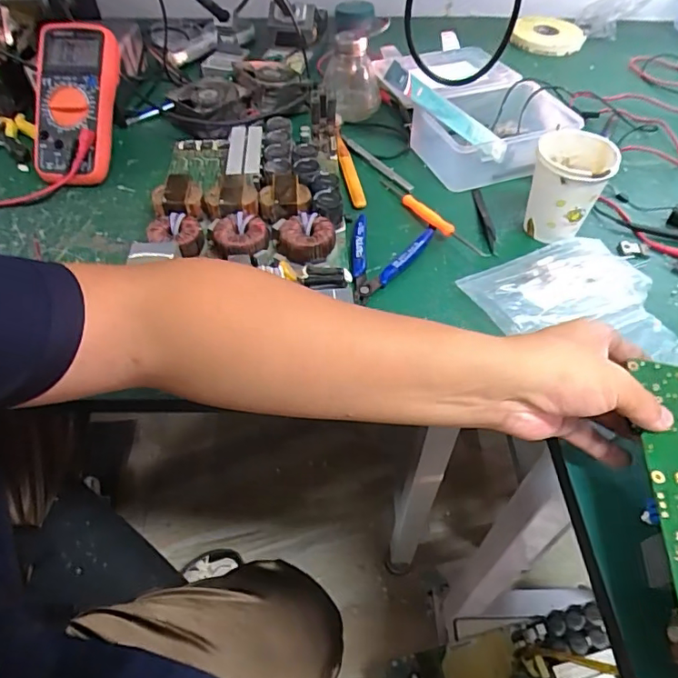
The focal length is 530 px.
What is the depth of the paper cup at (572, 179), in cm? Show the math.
Edge pixels: (571, 128), (550, 243)
Real size ≈ 11.6 cm
Size in pixels = sqrt((571 - 550)^2 + (243 - 128)^2) = 117 px
Distance from the camera = focal length * real size / size in pixels = 530 * 11.6 / 117 = 52.5 cm
